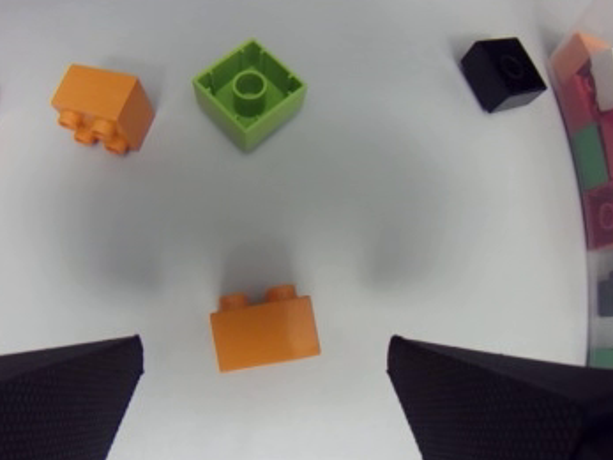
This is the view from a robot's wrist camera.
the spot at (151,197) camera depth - 15.3 cm
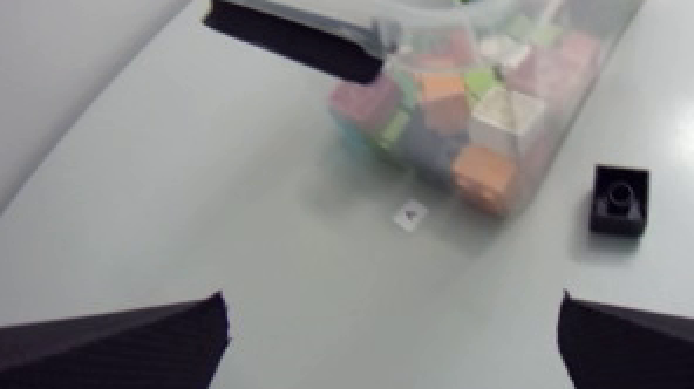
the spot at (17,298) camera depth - 42.3 cm
